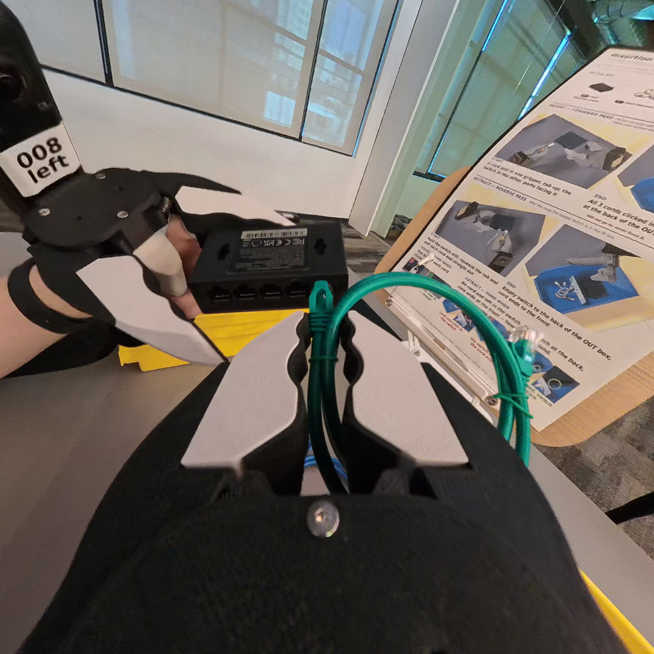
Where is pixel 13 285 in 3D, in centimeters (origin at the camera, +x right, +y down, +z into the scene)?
(-25.8, -3.4, 22.6)

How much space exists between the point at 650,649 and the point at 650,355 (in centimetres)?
23.1

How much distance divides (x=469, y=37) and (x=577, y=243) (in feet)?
11.900

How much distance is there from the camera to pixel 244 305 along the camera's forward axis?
15.4 cm

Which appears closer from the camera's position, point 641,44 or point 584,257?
point 584,257

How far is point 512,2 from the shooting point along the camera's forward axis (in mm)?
3068

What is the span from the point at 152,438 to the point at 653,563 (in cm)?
65.2

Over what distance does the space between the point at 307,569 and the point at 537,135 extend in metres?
0.504

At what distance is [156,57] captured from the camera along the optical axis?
77.83 inches

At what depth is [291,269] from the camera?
0.142m

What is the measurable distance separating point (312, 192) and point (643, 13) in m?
3.671

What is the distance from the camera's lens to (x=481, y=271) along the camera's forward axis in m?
0.362

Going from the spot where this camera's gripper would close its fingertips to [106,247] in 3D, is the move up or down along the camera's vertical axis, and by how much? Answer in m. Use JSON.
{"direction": "up", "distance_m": 0.040}

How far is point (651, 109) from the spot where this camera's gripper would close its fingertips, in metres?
0.461

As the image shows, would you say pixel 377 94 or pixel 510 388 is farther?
pixel 377 94

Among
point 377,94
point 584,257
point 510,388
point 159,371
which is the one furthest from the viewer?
point 377,94

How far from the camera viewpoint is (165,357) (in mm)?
369

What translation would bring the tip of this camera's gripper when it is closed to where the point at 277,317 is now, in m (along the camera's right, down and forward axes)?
(-0.073, -0.007, 0.267)

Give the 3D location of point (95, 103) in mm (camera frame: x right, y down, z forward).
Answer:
(-1614, -1559, 1916)

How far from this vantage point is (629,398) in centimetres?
26.2

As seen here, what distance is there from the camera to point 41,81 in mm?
129

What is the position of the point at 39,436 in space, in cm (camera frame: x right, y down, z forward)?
(-29.6, 11.3, 28.3)

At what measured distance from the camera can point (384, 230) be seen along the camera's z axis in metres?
3.696

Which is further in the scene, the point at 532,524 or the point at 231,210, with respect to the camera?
the point at 231,210

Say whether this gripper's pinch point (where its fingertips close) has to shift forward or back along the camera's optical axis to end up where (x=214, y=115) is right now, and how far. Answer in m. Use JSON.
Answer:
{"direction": "forward", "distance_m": 2.203}

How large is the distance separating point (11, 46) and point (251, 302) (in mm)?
141

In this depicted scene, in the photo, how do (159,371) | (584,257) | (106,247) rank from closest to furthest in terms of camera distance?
1. (106,247)
2. (584,257)
3. (159,371)
